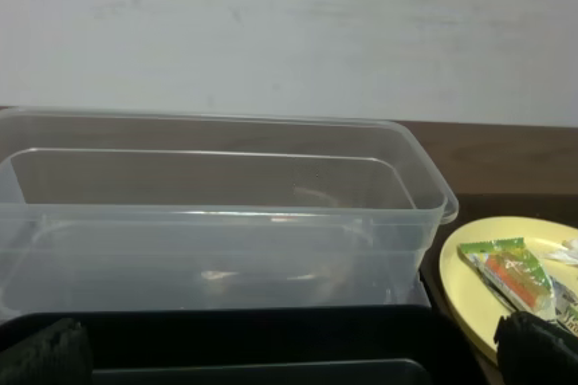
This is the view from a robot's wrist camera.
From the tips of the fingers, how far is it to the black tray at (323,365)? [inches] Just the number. 8
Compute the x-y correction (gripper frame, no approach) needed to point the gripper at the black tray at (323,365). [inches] right by 1; down by 6
